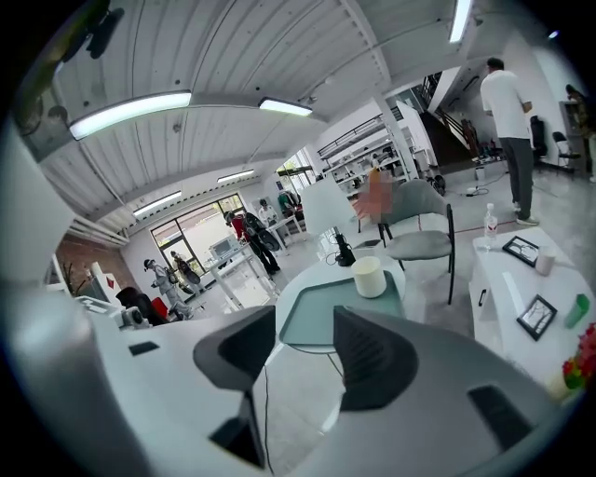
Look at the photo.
Input: How far away from the viewer does the tray at <321, 312> sit? (Unit: metres) Return JSON.
Output: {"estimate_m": 0.39}
Input: If I'm looking through this camera, how far away is point <291, 263>? (Unit: metres) Return JSON.
Output: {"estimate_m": 2.78}
Input: Please report the distance between the lens and point <358, 286>. (Unit: metres) Return JSON.
Output: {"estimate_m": 0.37}
